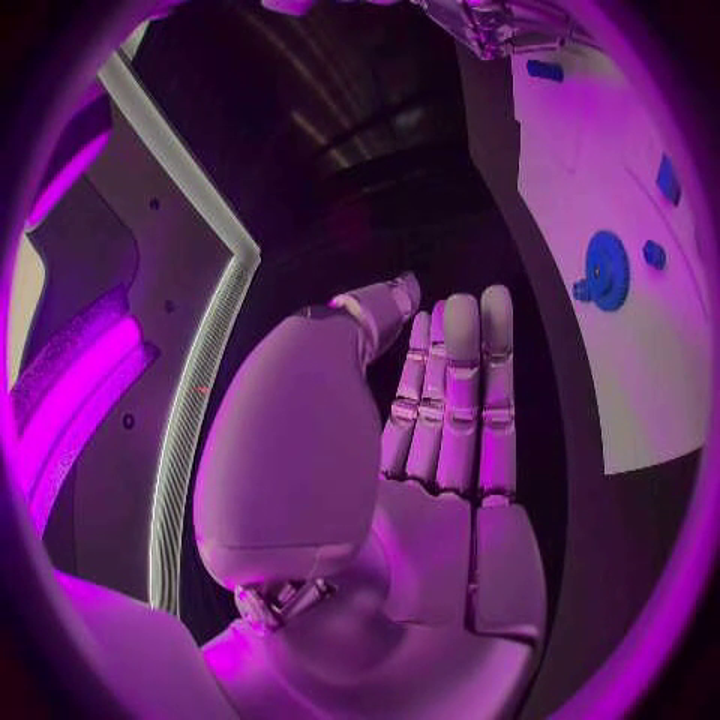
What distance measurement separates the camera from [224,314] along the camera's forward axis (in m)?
1.56

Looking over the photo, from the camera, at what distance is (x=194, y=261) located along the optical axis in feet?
4.27

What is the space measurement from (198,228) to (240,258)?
47.8 centimetres

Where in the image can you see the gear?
(605, 270)

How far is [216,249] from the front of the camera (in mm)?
1471

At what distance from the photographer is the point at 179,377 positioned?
4.012 feet

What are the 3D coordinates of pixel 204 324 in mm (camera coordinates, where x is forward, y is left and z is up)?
(1408, 1333, 246)

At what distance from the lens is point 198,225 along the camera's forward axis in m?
1.30

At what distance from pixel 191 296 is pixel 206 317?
0.20 metres

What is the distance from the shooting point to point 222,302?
1.54 meters

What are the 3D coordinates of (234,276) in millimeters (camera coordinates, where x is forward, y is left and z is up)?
(1636, 1202, 635)

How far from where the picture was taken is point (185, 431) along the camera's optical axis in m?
1.24

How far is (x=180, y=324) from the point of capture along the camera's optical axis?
1.23 meters
